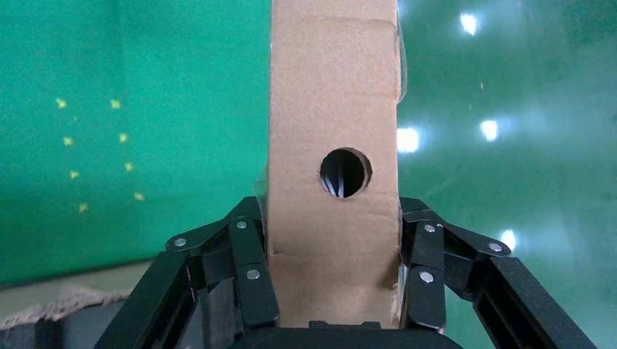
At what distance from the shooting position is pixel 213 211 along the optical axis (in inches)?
21.45

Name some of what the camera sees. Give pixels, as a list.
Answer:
- box (333, 110)
